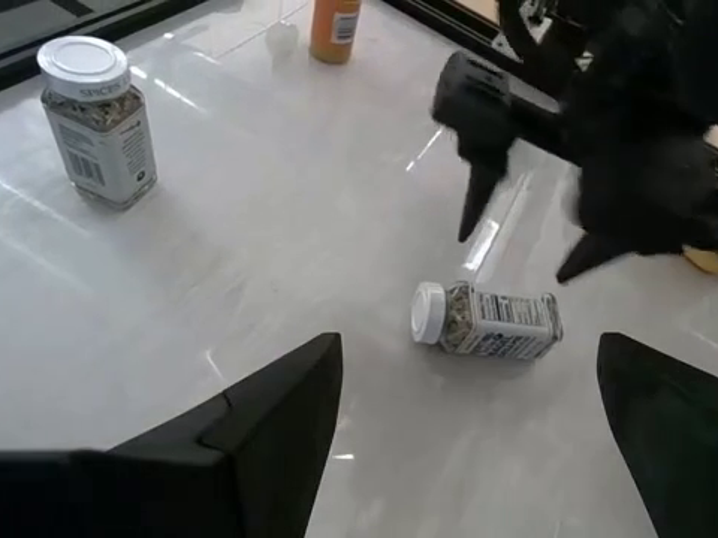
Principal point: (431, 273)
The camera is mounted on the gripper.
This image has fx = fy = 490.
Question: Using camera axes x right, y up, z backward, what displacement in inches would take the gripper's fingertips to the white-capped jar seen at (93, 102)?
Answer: (-8.3, 4.7, -6.9)

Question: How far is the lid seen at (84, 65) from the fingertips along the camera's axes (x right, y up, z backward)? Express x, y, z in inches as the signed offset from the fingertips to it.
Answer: (-8.3, 5.5, -6.6)

